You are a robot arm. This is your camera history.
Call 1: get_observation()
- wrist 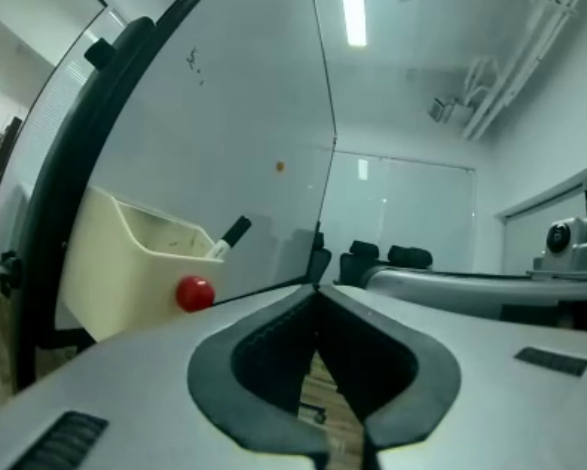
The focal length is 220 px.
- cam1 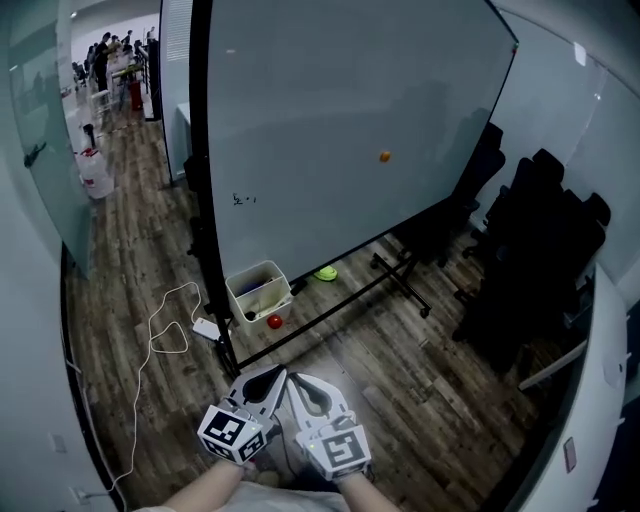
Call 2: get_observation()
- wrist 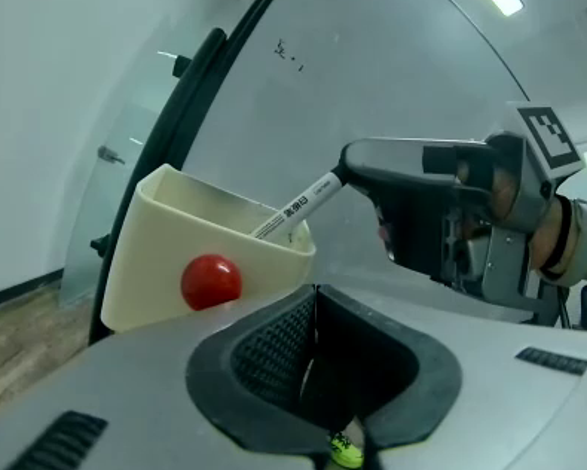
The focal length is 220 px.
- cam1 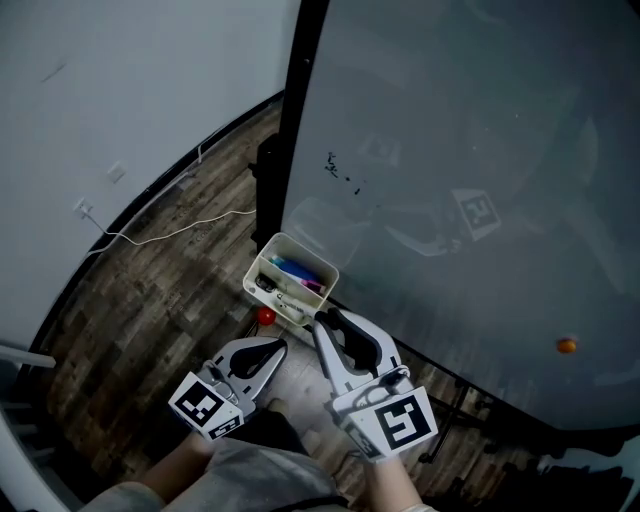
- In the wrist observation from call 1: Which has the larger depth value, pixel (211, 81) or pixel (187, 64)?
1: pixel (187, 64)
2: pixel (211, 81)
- 2
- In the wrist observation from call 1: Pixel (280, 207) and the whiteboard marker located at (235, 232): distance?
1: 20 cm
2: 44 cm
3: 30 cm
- 2
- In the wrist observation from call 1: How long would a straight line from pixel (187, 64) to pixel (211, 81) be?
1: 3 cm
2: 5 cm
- 2
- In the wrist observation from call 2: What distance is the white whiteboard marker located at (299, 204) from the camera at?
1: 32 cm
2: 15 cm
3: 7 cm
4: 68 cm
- 2
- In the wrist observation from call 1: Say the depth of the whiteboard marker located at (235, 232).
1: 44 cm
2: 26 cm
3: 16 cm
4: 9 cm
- 2
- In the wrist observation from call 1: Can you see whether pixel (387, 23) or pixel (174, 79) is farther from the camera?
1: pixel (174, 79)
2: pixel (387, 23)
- 2
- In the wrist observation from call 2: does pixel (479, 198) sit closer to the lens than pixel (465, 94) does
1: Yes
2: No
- 1
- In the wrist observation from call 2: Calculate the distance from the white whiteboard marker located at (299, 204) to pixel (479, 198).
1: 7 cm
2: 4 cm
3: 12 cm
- 3
